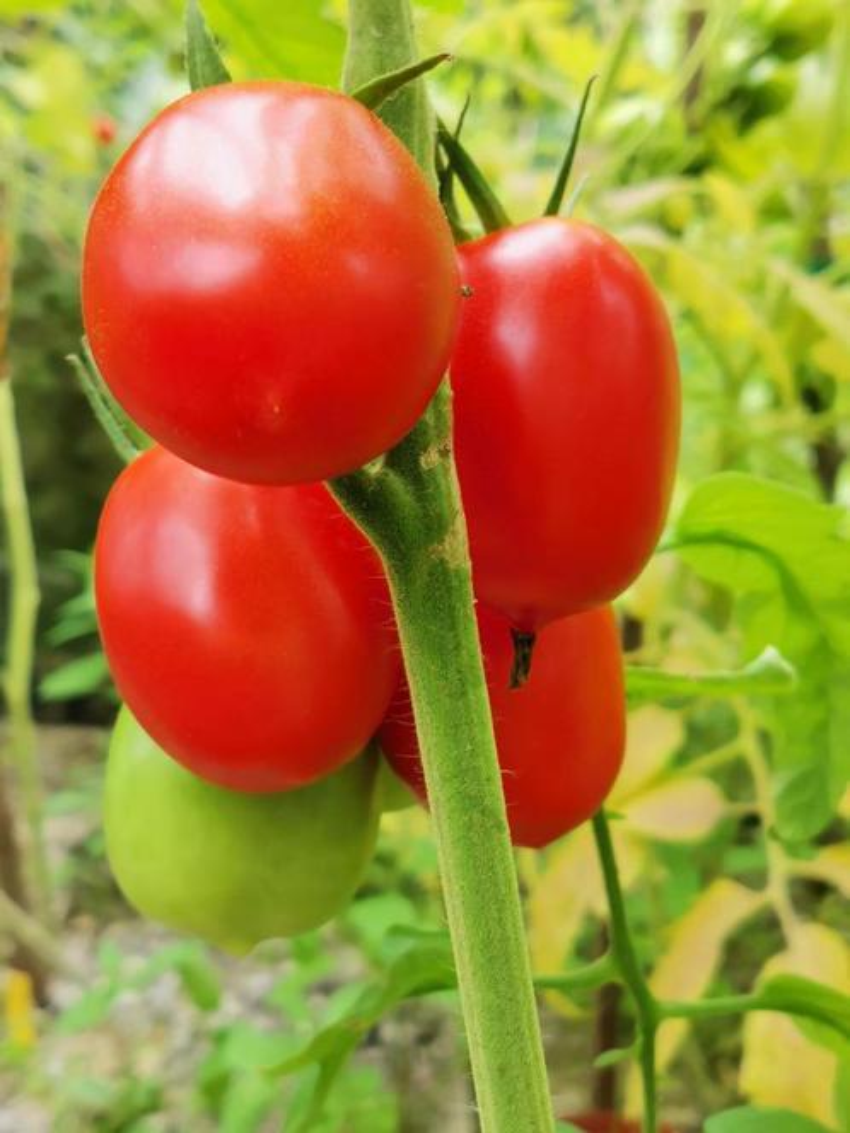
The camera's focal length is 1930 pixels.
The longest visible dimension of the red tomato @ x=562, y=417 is 2.4 in.
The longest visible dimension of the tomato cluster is 5.1 in.
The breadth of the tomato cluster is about 3.4 in.
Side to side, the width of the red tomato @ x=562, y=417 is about 1.4 in.
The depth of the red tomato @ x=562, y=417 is 11.9 in.
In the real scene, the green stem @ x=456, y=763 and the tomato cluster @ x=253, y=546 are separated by 2.6 in, point to point.
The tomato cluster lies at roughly 12.9 in from the camera.
